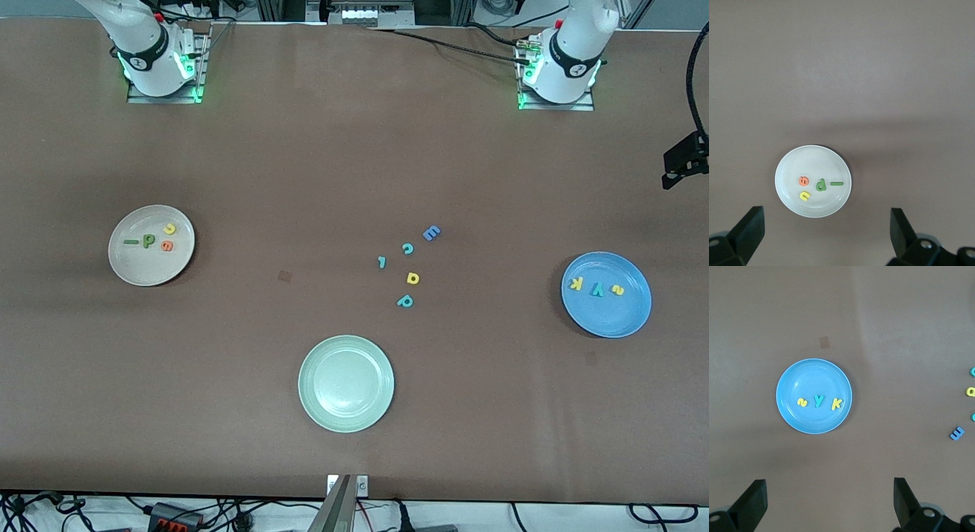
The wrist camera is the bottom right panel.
[request] Distance between end-effector fingertips and the blue plate seen at (x=813, y=421), in millimetres? Number only.
[reply] 429
